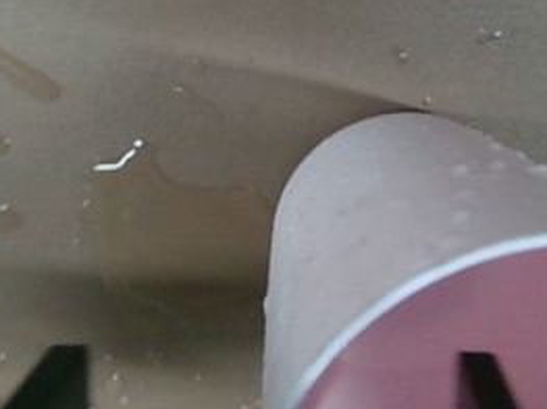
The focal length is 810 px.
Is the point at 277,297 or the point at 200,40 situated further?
the point at 200,40

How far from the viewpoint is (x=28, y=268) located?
0.190 meters

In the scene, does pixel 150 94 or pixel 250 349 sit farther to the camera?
pixel 250 349

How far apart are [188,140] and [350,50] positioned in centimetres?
4.1

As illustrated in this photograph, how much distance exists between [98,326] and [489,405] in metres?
0.099

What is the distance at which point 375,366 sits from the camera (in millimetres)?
185

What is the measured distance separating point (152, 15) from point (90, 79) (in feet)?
0.064

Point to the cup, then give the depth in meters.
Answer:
(423,223), 0.114 meters

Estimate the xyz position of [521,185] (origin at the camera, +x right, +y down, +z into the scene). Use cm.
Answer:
(3.9, -0.3, 12.4)

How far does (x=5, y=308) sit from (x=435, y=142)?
0.107 meters

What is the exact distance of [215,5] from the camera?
6.62 inches

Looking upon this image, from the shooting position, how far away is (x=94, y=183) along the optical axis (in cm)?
18.3

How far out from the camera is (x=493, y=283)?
187mm

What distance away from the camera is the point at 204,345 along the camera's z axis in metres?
0.204

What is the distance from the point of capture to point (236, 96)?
17.7cm

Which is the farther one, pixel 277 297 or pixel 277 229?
pixel 277 229

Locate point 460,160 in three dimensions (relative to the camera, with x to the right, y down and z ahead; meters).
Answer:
(0.032, -0.008, 0.136)

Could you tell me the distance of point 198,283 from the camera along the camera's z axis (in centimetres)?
19.6
